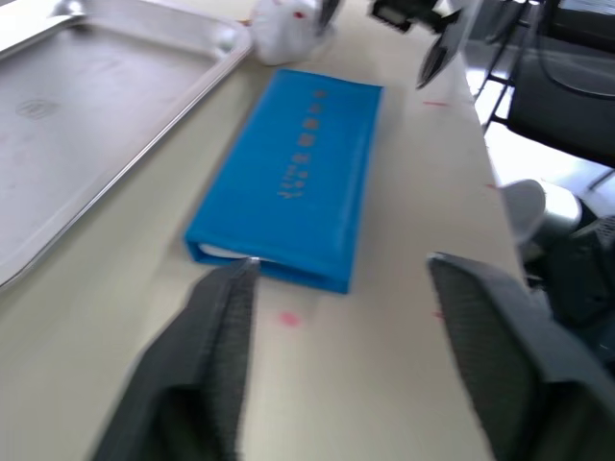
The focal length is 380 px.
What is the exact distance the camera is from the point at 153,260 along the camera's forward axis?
0.659 ft

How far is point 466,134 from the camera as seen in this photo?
11.45 inches

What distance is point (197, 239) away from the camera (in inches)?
7.21

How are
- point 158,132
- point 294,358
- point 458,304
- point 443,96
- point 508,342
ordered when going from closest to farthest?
point 508,342 < point 458,304 < point 294,358 < point 158,132 < point 443,96

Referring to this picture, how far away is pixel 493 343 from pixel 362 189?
0.500ft

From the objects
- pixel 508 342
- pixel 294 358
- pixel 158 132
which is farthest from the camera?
pixel 158 132

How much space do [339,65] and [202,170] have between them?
7.13 inches

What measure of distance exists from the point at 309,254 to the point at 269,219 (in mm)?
30

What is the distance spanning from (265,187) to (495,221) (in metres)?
0.144

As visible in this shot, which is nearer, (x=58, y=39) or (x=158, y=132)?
(x=158, y=132)

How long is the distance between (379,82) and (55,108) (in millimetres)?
259

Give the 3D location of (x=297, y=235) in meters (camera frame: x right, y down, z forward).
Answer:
(-0.005, 0.003, 0.187)

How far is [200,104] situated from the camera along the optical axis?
0.292 m

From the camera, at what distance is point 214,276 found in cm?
8.4

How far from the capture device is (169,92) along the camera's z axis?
11.40 inches

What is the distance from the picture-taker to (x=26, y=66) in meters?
0.301

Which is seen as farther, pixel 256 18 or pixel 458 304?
pixel 256 18

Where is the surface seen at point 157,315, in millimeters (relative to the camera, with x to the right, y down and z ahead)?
(-73, 41, 181)

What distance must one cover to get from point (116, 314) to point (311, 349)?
95mm

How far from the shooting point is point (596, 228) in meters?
0.320

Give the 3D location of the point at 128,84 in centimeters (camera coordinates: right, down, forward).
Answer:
(-14.1, -11.3, 29.2)

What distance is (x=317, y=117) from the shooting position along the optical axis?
0.825 ft

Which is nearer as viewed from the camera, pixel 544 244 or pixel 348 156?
pixel 348 156
